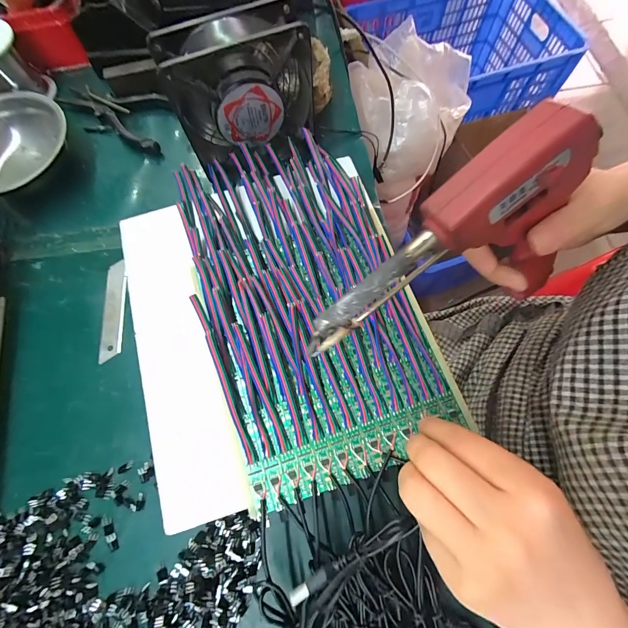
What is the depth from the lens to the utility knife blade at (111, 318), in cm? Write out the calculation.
Edge pixels: (119, 261), (108, 360)
True size across the line of sight: about 9.3 cm
Apparent size = sqrt((119 - 108)^2 + (360 - 261)^2) = 100 px
Focal length: about 320 px
Distance from the camera = focal length * true size / apparent size = 320 * 9.3 / 100 = 29.8 cm
